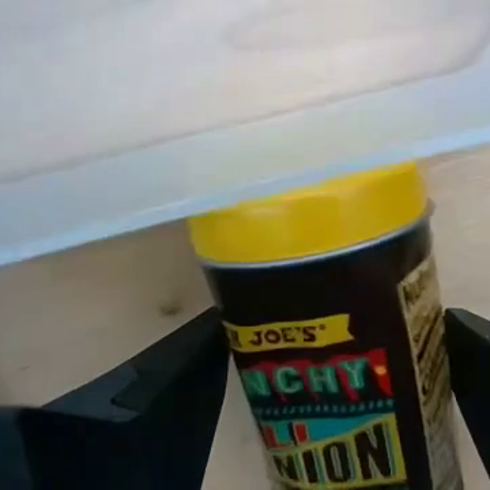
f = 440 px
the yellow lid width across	1.1 centimeters.
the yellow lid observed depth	7.4 centimeters.
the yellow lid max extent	4.6 centimeters.
